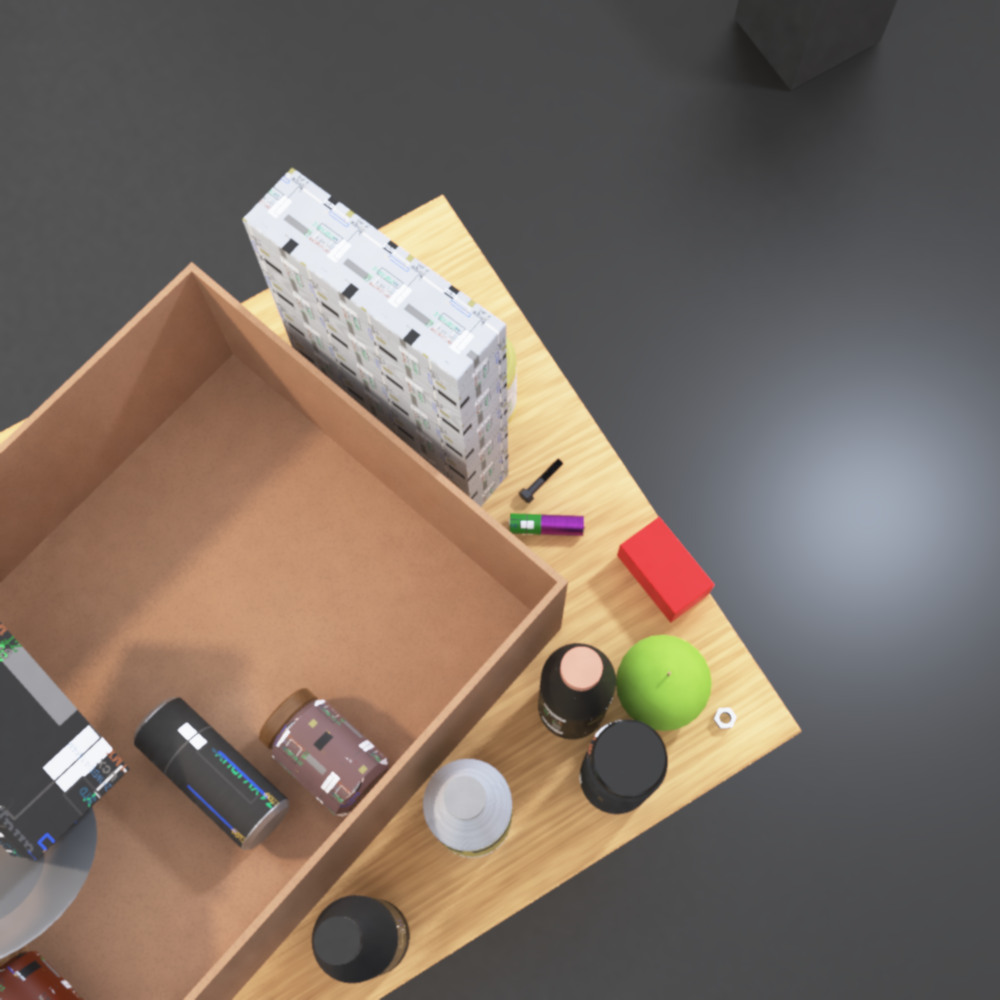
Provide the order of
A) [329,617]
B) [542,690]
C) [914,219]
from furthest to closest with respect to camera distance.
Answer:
[914,219] → [329,617] → [542,690]

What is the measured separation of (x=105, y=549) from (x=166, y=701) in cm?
16.7

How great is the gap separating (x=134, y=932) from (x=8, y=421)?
3.832 ft

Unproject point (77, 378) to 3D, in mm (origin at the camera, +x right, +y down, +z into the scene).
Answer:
(-331, -95, 1061)

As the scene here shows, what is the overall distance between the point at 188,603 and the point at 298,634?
101 millimetres

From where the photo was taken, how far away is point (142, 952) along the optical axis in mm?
1092

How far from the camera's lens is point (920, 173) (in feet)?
7.136

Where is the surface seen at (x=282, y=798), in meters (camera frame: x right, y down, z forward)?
(-0.175, 0.240, 1.090)

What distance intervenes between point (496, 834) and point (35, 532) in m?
0.490

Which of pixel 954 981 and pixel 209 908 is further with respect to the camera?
pixel 954 981

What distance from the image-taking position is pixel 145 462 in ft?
3.993

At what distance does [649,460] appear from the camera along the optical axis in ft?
6.676

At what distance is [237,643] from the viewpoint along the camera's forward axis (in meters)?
1.167

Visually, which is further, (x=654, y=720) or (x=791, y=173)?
(x=791, y=173)

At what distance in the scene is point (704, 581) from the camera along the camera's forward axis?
114.5 cm

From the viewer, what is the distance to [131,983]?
1.085 m

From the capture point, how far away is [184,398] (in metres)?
1.229

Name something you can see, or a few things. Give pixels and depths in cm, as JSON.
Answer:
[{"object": "box", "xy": [388, 332], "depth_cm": 91.5}]
